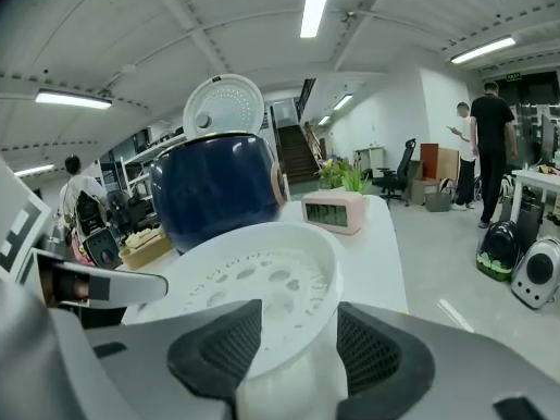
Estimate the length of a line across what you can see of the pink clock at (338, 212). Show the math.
Real span ~ 13.1 cm
Opposite edges: (304, 210), (365, 214)
Apparent span = sqrt((365 - 304)**2 + (214 - 210)**2) = 61 px
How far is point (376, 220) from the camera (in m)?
0.35
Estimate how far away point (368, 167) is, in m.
3.89
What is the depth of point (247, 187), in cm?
26.0
